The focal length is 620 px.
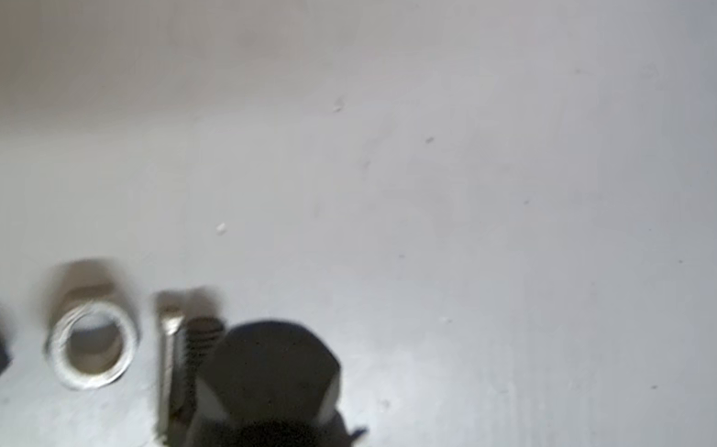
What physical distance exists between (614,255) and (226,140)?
0.16 m

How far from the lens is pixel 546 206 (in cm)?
24.2

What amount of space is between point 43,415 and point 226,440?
123mm

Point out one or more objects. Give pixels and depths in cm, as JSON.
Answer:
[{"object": "short black hex-head steel bolt", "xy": [271, 378], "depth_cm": 9.2}, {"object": "loose shiny silver hexagonal nuts", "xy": [93, 337], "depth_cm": 17.6}]

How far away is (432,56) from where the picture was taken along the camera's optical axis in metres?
0.21

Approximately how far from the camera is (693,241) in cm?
27.3

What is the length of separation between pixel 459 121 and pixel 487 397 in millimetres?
95

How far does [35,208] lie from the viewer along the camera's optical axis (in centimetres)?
16.9

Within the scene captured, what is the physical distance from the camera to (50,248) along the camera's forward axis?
0.17 meters

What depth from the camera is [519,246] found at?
9.46 inches

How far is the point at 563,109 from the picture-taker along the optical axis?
23.7 cm

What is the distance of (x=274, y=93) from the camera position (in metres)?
0.19

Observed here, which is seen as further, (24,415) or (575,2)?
(575,2)

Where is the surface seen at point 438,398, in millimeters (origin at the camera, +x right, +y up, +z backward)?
(26, -55, -238)

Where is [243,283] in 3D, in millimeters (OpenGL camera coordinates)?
(-38, -17, -200)

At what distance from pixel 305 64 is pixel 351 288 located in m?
0.07

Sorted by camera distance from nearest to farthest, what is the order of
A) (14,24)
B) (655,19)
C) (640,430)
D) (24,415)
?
(14,24)
(24,415)
(655,19)
(640,430)

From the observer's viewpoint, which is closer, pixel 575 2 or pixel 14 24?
pixel 14 24
